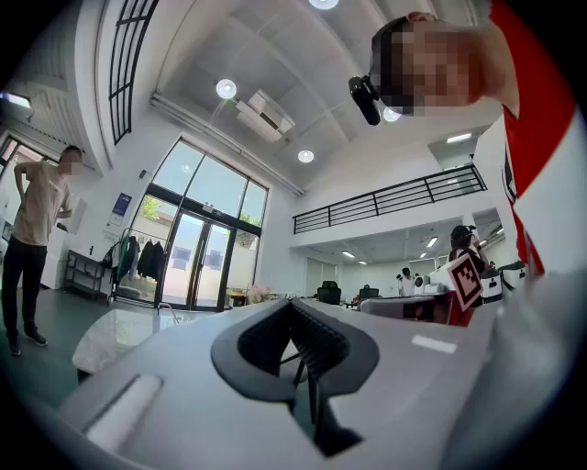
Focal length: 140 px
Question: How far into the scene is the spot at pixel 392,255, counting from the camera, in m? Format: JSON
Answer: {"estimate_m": 5.52}

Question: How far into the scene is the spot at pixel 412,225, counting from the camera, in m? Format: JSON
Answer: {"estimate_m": 2.82}

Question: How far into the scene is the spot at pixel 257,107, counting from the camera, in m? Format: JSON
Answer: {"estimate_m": 2.86}

